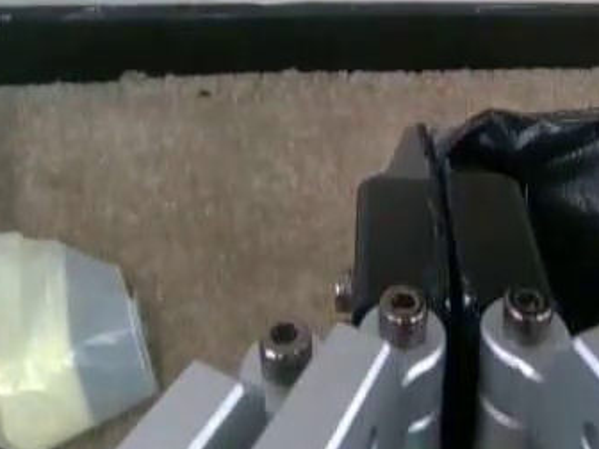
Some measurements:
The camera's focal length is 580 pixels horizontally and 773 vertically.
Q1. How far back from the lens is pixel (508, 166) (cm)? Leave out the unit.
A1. 12.3

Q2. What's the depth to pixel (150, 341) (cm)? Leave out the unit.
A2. 37.6

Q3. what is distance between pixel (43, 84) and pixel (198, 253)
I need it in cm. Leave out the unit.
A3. 16.5

